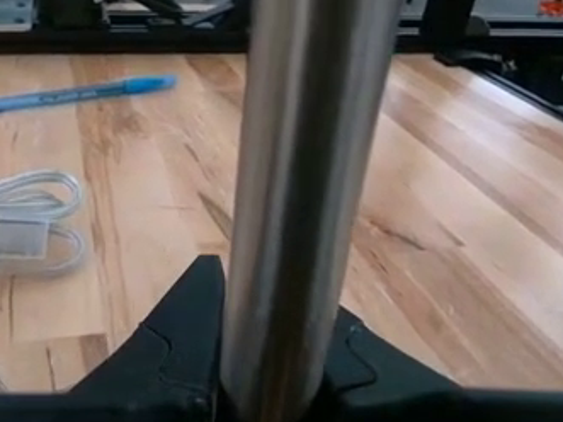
Depth of pixel column 194, row 312 from the viewer? Give it in centimeters. Return JSON. Answer: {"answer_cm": 7.7}
Any idea how far pixel column 43, row 68 is from pixel column 514, row 205? Give it in centimeters. Return JSON. Answer: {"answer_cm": 31.5}
distance camera pixel column 36, row 264
Give it in centimeters. Return JSON. Answer: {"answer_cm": 21.2}
Depth reading at pixel column 514, row 205? Give it in centimeters. Return JSON. Answer: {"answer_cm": 32.5}
Who's farther from the camera here, pixel column 108, row 373 or pixel column 133, row 177? Return JSON. Answer: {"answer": "pixel column 133, row 177"}
What's the camera depth reading for pixel column 238, row 34? Give it in centimeters. Return JSON. Answer: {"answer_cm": 46.2}
Need depth of pixel column 43, row 68 from the camera. Give it in centimeters. Return JSON. Answer: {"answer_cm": 36.9}
